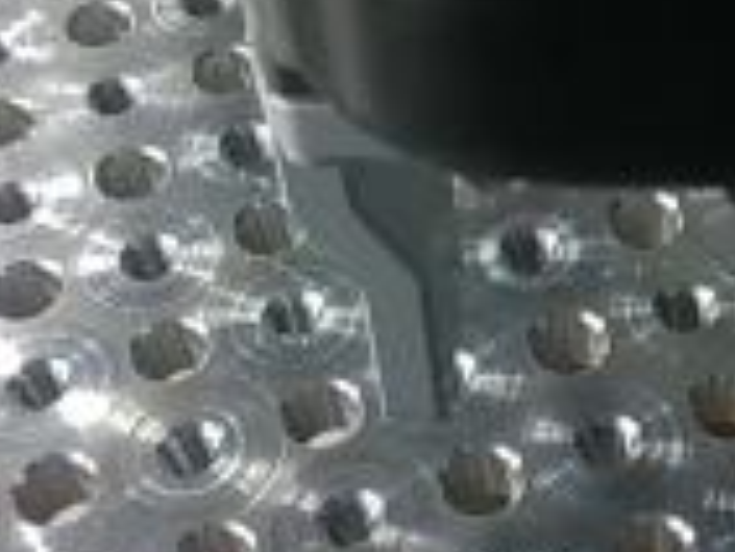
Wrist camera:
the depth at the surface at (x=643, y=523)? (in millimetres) Roughly 162 millimetres
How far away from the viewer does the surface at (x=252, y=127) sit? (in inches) Roughly 8.1 inches
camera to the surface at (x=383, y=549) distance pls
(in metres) Roughly 0.164 metres
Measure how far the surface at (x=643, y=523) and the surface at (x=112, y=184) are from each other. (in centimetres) Roughly 8.1 centimetres
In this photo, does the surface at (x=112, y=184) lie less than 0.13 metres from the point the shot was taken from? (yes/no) No
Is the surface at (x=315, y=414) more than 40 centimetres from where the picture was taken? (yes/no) No
